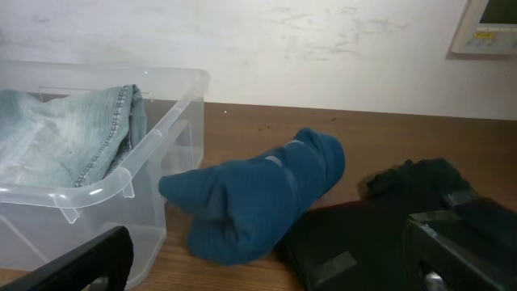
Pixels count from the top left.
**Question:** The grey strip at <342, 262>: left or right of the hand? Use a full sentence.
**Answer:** Relative to the end effector, the grey strip at <342, 262> falls on the right.

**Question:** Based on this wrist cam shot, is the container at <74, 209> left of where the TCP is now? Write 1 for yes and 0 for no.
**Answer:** 1

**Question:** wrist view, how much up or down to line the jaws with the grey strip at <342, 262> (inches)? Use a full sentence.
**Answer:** The TCP, moving up or down in the tool frame to center on the grey strip at <342, 262>, needs to go 4.2 in down.

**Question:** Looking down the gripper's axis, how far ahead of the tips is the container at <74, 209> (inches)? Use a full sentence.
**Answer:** The fingertips would draw level with the container at <74, 209> after a forward move of 2.6 in.

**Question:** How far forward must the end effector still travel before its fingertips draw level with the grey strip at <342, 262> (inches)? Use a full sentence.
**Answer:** The forward offset of the grey strip at <342, 262> from the gripper's fingertips along the gripper's pointing direction is 3.3 in.

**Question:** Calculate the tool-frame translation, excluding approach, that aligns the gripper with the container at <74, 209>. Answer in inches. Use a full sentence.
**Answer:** To line the gripper up with the container at <74, 209> in its own frame, it should move 4.7 in left and 1.5 in down.

